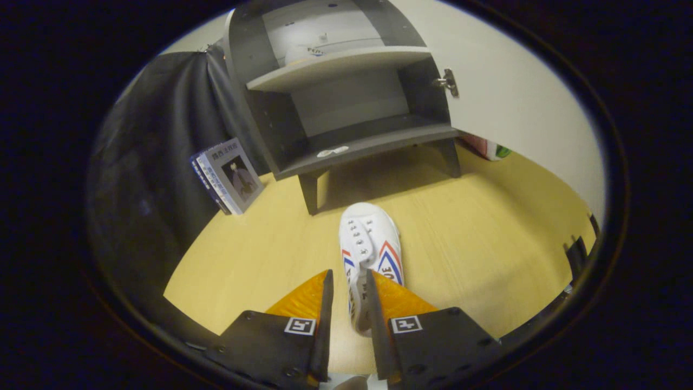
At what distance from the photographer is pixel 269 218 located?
422 millimetres

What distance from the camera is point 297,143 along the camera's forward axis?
1.415ft

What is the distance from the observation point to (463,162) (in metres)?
0.372

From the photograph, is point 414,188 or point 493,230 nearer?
point 493,230

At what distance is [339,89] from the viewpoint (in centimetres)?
45.8

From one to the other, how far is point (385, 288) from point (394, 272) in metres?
0.059

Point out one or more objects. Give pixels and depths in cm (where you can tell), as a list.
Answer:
- shoe cabinet [346, 97]: 48.2 cm
- metal hinge [447, 82]: 19.0 cm
- white shoe [371, 244]
- book [230, 176]: 45.9 cm

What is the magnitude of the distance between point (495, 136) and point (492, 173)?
19.1 centimetres

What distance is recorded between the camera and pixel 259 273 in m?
0.272

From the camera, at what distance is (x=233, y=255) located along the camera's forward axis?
32.9 cm

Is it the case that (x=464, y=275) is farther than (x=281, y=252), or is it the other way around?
(x=281, y=252)

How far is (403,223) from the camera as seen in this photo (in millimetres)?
276

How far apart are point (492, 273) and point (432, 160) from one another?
369mm

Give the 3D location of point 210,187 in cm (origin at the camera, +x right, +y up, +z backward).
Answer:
(-45.1, 5.5, -43.7)

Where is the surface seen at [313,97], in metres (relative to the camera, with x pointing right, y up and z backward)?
(-0.122, 0.386, -0.467)

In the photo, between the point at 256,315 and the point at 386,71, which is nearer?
the point at 256,315

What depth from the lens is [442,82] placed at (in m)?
0.201

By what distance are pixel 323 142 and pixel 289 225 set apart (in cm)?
24.5
